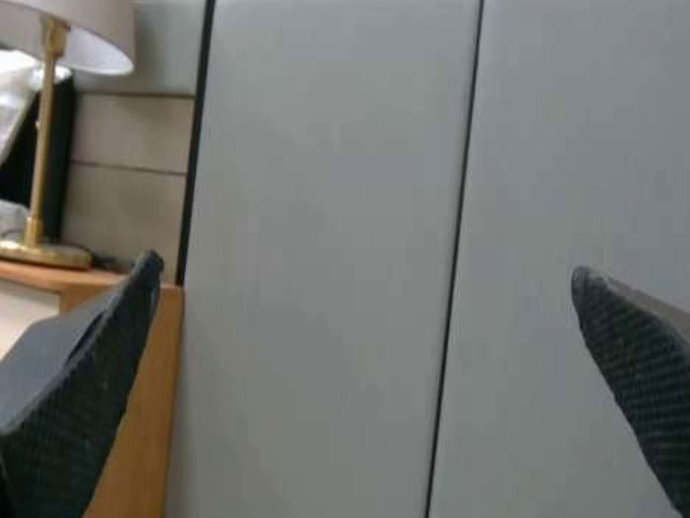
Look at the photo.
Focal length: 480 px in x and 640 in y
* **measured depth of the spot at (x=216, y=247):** 98 cm
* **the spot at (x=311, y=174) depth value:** 92 cm
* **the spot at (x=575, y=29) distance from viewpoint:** 78 cm
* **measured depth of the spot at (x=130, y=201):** 107 cm
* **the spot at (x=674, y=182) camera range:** 72 cm
